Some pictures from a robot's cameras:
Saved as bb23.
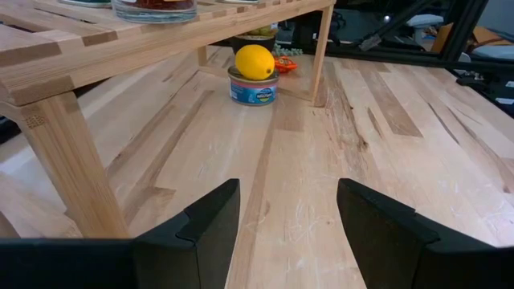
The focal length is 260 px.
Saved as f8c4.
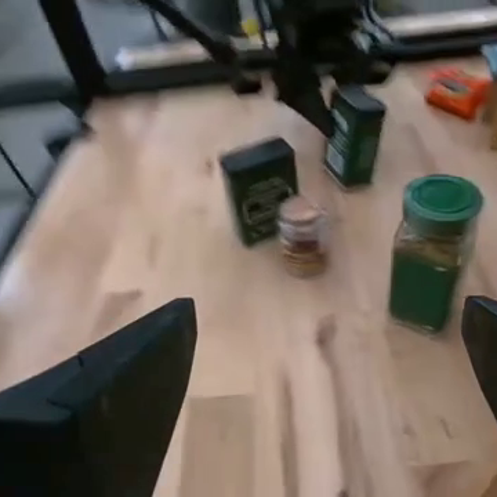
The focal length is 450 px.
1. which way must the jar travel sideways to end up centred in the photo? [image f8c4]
Left
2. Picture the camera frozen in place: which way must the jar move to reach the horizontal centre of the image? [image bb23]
Right
